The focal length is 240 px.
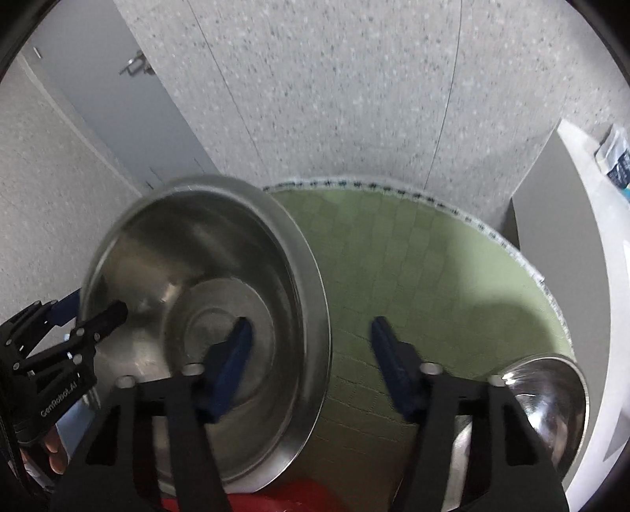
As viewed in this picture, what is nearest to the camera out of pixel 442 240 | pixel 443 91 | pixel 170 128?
pixel 442 240

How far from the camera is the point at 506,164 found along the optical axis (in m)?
0.54

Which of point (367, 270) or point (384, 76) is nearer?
point (367, 270)

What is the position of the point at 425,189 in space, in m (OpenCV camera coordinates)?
(0.424, -0.255, 0.801)

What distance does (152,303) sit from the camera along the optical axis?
16.8 cm

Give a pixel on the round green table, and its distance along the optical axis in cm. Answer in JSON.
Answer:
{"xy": [414, 256], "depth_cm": 17.5}

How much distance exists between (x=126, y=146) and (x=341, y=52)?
3.852 ft

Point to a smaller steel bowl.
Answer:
(551, 394)

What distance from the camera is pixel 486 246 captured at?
0.539ft

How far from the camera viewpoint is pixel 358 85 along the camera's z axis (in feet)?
1.64

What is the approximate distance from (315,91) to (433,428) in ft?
2.34

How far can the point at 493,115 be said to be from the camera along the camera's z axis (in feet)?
1.38

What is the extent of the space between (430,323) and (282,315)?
107mm

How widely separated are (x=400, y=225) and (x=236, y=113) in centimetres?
73.6

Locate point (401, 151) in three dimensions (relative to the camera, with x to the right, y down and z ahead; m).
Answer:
(0.284, -0.338, 0.677)

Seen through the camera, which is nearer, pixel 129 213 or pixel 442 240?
pixel 129 213

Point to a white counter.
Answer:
(591,197)

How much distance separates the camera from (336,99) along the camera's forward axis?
1.849 feet

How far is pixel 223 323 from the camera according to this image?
175 millimetres

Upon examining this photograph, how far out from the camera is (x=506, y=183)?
1.969 feet
